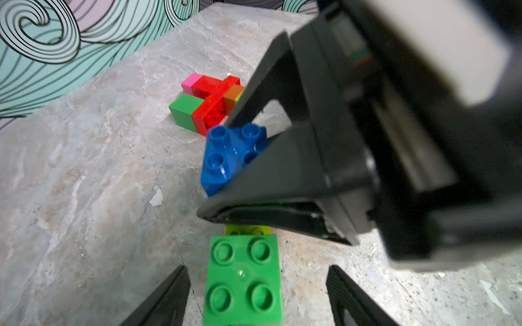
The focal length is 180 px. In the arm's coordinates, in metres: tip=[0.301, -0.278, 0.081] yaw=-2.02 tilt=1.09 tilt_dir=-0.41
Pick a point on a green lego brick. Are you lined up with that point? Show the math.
Green lego brick: pixel (243, 279)
Spot straight below the gripper: (257, 269)
Offset right in the image ≈ -0.007 m
Offset up in the image ≈ -0.004 m
Image right, in the arm's axes = (cos(yaw), sin(yaw)) = (cos(-2.02), sin(-2.02)) = (-0.434, -0.901)
Image up, in the arm's axes = (-sin(yaw), cos(yaw)) = (0.901, -0.434)
Move = offset right × image right + offset up × image up = -0.007 × (-0.434, -0.901) + (-0.004) × (0.901, -0.434) = (-0.001, 0.008) m
New position = tip + move = (0.301, -0.278) + (-0.001, 0.008) = (0.300, -0.270) m
Distance to move = √((-0.001)² + 0.008²) = 0.008 m
Lined up (within 0.02 m)? 0.008 < 0.02, so yes
